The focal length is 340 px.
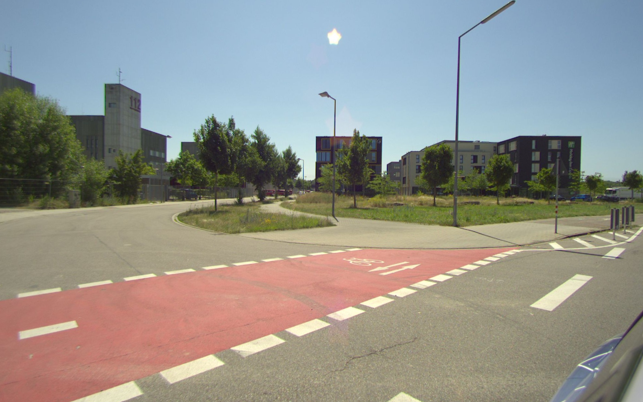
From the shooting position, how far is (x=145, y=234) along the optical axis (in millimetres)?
11836

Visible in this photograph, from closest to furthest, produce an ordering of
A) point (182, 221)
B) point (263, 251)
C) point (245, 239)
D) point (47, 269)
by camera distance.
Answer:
point (47, 269) < point (263, 251) < point (245, 239) < point (182, 221)

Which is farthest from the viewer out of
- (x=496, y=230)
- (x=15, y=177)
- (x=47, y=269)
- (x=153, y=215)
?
(x=15, y=177)

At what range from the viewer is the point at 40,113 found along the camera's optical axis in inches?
1025

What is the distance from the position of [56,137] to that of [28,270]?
85.9ft

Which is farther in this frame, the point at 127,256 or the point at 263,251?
the point at 263,251

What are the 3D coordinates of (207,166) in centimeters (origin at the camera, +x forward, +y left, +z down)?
(2259, 760, -218)

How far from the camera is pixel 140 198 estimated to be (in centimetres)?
3936

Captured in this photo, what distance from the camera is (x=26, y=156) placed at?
82.9 ft

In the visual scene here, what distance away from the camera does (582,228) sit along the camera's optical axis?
14913 millimetres

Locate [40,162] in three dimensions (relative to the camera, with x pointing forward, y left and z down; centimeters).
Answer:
(2566, 2151, -281)

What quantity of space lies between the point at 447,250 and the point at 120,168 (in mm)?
34529

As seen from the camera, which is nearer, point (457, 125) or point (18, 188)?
point (457, 125)

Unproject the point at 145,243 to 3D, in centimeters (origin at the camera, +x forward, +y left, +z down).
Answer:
(975, 508, 118)

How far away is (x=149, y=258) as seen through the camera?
7.55m

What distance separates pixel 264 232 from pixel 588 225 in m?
15.1

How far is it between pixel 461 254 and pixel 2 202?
3140cm

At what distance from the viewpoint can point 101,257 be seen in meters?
7.68

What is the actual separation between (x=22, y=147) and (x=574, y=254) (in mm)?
33682

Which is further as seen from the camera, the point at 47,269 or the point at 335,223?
the point at 335,223

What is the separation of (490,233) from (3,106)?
1310 inches

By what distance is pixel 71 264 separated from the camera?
22.8 feet

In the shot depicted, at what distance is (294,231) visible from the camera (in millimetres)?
13572
